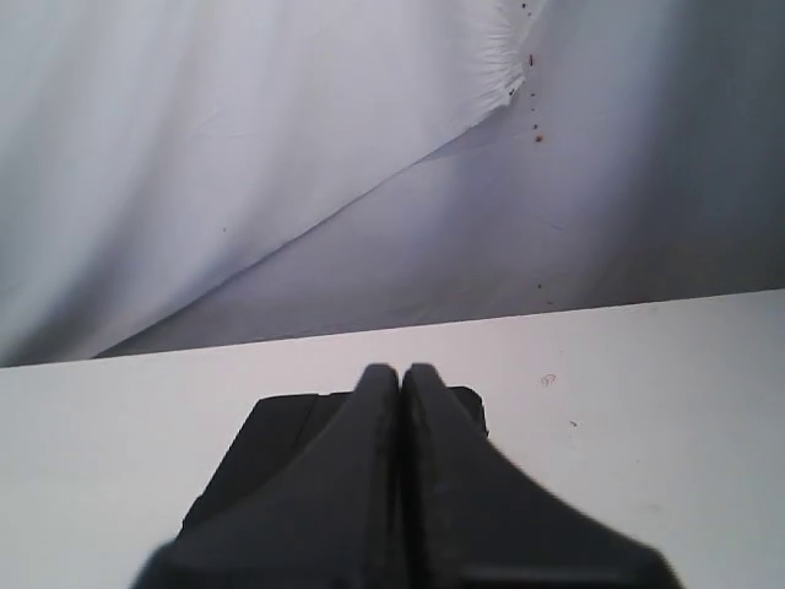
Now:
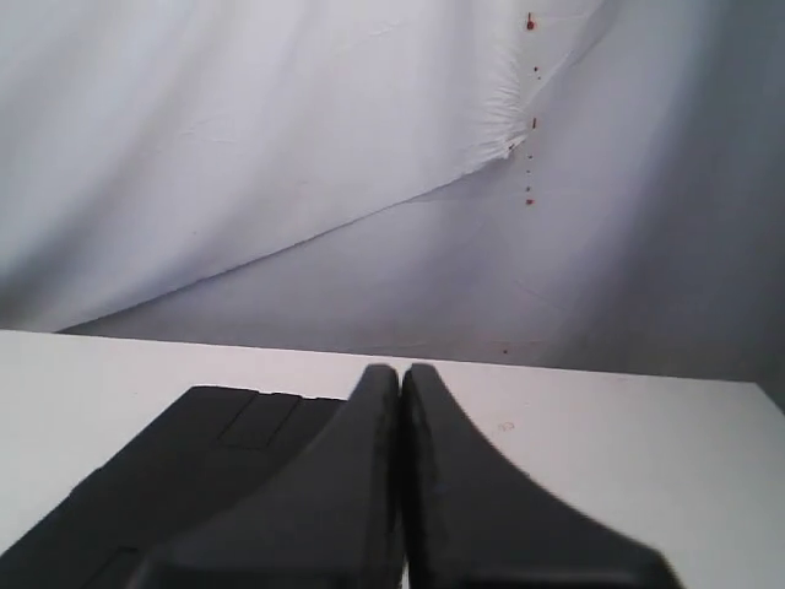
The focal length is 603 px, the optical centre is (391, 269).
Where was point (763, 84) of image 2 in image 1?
out of view
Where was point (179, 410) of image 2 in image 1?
[253, 426]
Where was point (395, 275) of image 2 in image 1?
[420, 234]
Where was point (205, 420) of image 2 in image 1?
[278, 433]
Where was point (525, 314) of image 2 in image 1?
[553, 248]
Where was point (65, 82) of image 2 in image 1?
[69, 113]
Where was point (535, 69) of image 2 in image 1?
[523, 6]
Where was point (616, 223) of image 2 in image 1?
[629, 144]
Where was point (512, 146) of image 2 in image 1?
[512, 91]
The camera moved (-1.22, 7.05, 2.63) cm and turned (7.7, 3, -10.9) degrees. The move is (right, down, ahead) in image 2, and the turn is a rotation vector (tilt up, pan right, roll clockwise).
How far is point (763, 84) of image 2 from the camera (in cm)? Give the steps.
Match in image 1: out of view, so can't triangulate
Estimated depth ≈ 81.7 cm
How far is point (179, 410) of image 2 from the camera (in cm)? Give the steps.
Match in image 1: (253, 426)
Lens distortion: small
Without the rotation = (253, 426) rotated by (-7.7, -3, 10.9) degrees = (176, 484)
Shift in y = 484 − 410 = 74 px
Pixels from centre = 484 − 269 = 215 px
Depth = (focal length × move down − pixels from centre × move ahead) / shift = (603 × 7.05 − 215 × 2.63) / 74 = (4251.15 − 565.45) / 74 = 3685.7 / 74 = 49.8 cm
